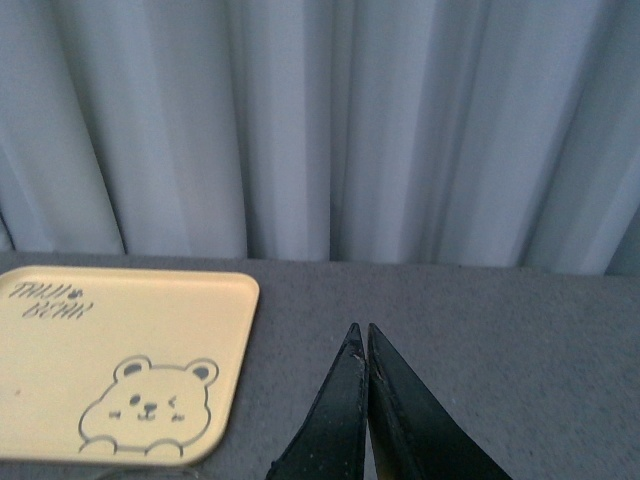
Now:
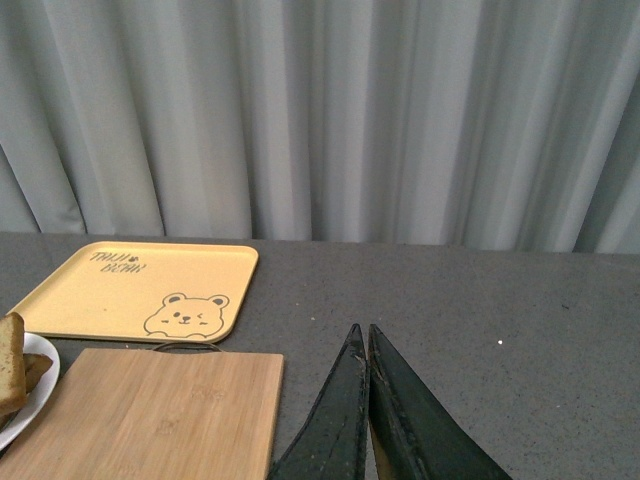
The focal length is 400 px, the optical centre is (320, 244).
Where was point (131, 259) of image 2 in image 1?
[72, 294]
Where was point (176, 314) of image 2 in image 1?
[134, 399]
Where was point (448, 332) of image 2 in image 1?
[569, 428]
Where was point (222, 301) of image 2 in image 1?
[208, 372]
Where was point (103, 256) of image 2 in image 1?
[30, 289]
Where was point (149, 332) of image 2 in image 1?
[87, 439]
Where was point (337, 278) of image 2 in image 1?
[377, 325]
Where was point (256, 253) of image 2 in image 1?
[255, 284]
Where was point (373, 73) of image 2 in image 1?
[438, 16]
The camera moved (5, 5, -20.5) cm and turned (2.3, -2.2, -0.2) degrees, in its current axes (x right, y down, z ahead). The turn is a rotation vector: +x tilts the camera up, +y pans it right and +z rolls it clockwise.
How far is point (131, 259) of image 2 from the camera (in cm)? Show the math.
Same point in image 1: (72, 294)
Lens distortion: small
Without the rotation = (72, 294) rotated by (-2.3, 2.2, 0.2) degrees = (91, 308)
Disparity in y = 308 - 259 = 49 px
Pixels from centre = 308 - 244 = 64 px
Depth = (focal length × move down - pixels from centre × move ahead) / disparity = (400 × 5 - 64 × (-20.5)) / 49 = (2000 - (-1312)) / 49 = 3312 / 49 = 67.6 cm
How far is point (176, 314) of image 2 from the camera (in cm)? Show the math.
Same point in image 1: (134, 399)
Lens distortion: small
Without the rotation = (134, 399) rotated by (-2.3, 2.2, 0.2) degrees = (149, 414)
Disparity in y = 414 - 314 = 100 px
Pixels from centre = 414 - 244 = 170 px
Depth = (focal length × move down - pixels from centre × move ahead) / disparity = (400 × 5 - 170 × (-20.5)) / 100 = (2000 - (-3485)) / 100 = 5485 / 100 = 54.9 cm
